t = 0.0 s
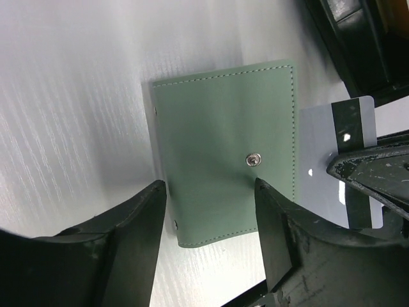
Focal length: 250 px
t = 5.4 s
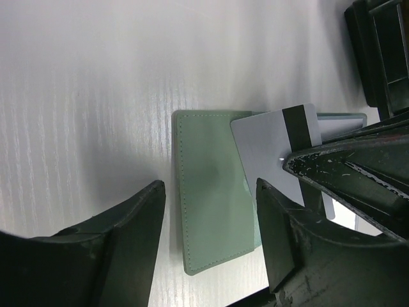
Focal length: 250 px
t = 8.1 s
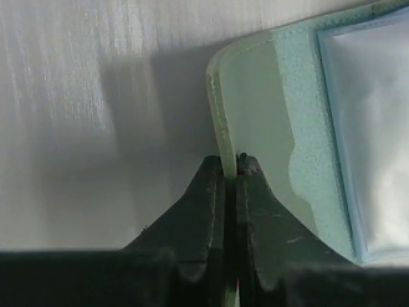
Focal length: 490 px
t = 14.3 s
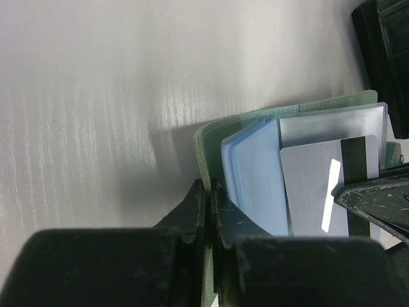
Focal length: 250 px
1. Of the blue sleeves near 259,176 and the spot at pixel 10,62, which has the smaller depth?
spot at pixel 10,62
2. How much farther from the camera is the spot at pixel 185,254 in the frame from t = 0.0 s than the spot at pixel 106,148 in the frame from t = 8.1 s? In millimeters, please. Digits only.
37
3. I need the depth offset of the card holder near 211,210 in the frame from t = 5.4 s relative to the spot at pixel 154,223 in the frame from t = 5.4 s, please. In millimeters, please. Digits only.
50
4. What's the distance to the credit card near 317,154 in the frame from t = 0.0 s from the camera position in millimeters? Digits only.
142
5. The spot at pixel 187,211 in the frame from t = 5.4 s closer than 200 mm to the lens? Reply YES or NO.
YES
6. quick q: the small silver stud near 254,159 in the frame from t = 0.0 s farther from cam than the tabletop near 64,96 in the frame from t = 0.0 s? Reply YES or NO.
YES
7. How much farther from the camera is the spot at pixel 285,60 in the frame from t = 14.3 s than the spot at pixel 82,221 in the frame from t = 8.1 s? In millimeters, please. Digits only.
32
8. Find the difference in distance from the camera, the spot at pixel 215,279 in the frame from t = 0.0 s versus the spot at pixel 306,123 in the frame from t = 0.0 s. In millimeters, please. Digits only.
56
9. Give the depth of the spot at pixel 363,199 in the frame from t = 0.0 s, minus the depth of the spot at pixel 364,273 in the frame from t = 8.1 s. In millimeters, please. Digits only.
109
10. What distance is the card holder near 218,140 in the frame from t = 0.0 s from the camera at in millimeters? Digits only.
142
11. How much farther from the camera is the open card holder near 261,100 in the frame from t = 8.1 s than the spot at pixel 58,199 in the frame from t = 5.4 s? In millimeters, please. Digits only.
35
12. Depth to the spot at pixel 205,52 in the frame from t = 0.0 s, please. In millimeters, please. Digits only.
155
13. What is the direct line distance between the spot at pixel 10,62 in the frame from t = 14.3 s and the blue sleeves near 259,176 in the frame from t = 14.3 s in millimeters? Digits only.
122
